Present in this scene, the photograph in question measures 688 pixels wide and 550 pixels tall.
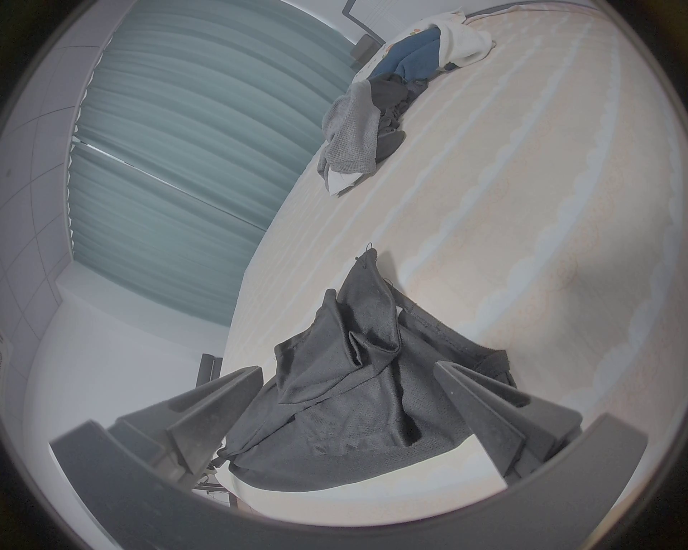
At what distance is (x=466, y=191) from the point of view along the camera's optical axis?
14.0cm

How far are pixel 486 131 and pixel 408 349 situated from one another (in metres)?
0.230

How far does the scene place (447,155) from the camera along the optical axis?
6.74 inches

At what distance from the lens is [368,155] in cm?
26.1

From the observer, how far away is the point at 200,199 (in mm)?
1289

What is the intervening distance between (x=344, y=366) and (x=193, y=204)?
1879 mm

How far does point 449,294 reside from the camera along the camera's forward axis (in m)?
0.126

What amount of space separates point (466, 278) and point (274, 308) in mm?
404

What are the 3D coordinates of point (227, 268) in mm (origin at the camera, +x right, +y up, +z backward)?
(-1240, 75, -1781)

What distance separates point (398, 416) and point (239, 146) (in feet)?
5.621

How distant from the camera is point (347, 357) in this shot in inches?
6.07

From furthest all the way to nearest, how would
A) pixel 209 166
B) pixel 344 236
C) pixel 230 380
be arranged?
pixel 209 166, pixel 344 236, pixel 230 380

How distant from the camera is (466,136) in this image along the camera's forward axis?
0.155 metres

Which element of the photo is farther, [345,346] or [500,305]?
[345,346]

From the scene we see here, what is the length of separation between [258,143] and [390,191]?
4.848 feet

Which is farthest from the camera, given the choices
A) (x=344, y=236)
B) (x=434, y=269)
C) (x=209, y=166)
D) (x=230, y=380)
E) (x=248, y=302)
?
(x=209, y=166)

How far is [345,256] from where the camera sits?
0.844 feet

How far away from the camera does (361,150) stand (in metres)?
0.258

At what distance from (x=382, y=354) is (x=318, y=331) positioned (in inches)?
3.54

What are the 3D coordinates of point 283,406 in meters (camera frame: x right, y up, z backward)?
(-0.079, -0.173, -0.207)

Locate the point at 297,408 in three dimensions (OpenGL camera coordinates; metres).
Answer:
(-0.053, -0.154, -0.185)

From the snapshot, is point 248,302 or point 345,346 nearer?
point 345,346
